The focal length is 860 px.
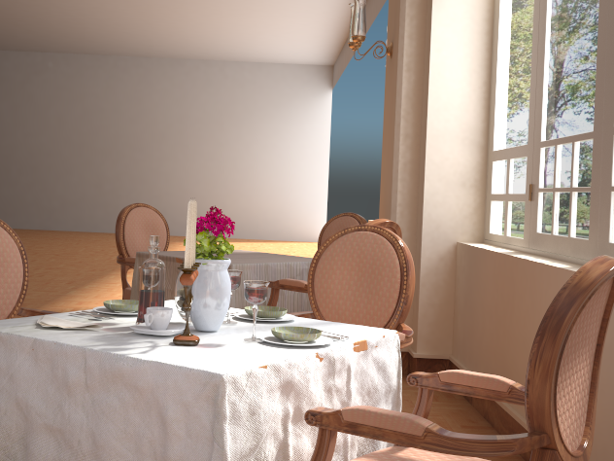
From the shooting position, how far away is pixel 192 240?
1.90 m

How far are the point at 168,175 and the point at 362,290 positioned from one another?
55.1ft

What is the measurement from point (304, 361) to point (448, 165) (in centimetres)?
320

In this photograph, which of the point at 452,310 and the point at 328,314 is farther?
the point at 452,310

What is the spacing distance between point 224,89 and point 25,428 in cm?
1779

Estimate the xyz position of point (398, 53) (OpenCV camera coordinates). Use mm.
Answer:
(541, -1047, 5072)

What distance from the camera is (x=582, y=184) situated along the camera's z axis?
3.44 m

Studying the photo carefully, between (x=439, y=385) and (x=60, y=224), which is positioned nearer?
(x=439, y=385)

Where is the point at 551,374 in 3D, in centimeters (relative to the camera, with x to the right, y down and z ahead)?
(42, 25, 152)

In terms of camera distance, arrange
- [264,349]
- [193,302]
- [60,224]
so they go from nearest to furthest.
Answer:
1. [264,349]
2. [193,302]
3. [60,224]

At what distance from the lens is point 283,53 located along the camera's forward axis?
59.1 ft

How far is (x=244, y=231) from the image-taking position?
63.8 feet

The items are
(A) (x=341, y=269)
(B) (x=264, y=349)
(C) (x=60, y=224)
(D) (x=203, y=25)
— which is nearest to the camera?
(B) (x=264, y=349)

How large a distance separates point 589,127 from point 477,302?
1288 mm

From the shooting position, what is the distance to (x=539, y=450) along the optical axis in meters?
1.58

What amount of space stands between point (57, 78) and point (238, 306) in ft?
53.5

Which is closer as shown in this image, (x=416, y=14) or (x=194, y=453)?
(x=194, y=453)

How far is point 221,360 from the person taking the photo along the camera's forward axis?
1752 millimetres

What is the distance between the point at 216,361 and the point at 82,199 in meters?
18.2

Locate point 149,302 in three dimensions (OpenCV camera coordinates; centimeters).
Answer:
(-38, 18, 209)

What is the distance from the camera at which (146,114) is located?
757 inches

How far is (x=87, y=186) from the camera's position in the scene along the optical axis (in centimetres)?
1924

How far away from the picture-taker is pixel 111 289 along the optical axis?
28.3ft
